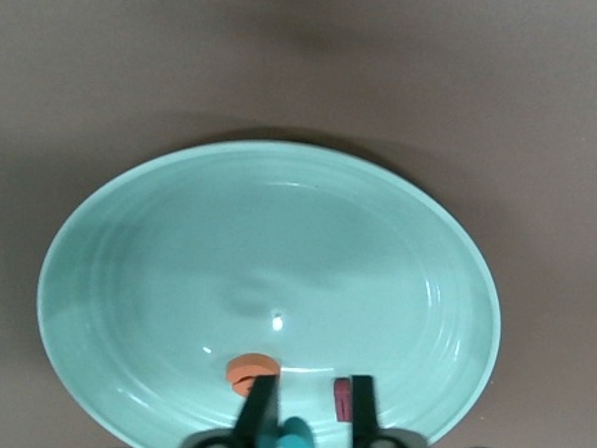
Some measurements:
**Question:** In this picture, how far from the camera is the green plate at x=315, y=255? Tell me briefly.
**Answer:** Roughly 230 millimeters from the viewpoint.

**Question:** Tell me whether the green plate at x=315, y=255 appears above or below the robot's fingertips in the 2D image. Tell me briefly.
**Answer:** In the 2D image, the green plate at x=315, y=255 is above the robot's fingertips.

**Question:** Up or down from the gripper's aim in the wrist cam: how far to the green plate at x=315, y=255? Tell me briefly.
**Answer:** Just 34 millimeters up.

